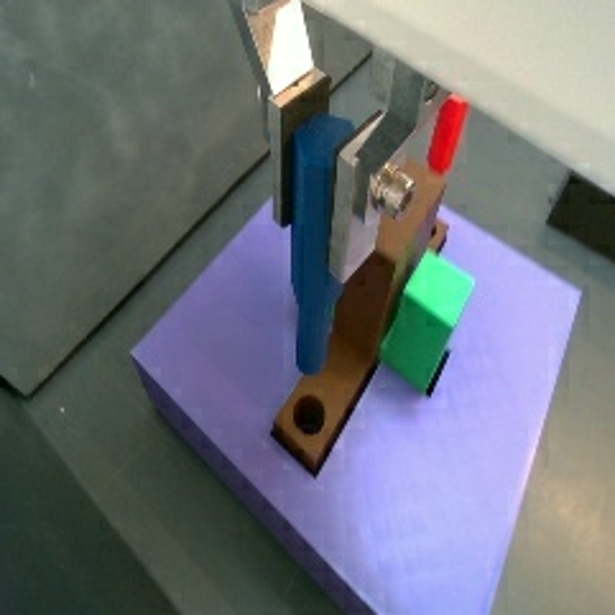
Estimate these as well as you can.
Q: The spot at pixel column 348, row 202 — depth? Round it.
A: 12 cm
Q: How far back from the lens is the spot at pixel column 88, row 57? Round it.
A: 32 cm
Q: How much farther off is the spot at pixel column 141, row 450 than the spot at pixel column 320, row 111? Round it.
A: 14 cm
